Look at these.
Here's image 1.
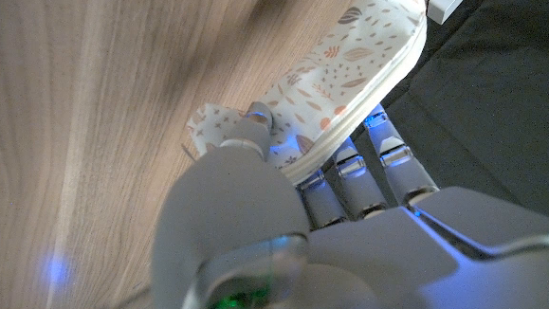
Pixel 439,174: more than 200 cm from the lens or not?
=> no
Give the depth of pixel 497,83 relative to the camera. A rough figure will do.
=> about 53 cm
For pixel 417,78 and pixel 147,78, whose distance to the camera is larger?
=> pixel 417,78
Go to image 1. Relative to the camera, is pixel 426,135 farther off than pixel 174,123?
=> yes
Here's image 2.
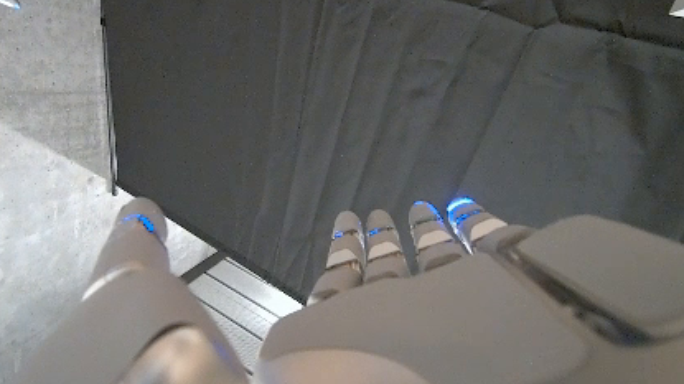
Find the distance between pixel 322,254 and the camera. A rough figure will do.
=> about 98 cm
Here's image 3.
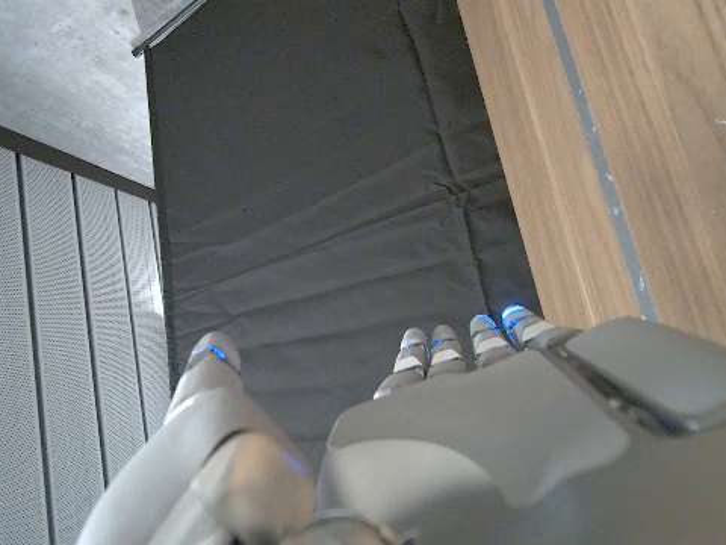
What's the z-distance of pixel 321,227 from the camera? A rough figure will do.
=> about 73 cm
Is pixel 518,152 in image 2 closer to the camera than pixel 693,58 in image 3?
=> no
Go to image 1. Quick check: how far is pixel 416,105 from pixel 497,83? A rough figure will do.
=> about 17 cm
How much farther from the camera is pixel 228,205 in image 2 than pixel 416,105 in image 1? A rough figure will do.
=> 43 cm
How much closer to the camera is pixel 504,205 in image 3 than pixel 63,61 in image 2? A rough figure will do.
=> 36 cm
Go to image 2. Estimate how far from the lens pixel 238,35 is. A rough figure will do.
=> about 87 cm
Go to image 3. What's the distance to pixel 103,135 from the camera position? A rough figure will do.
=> about 135 cm
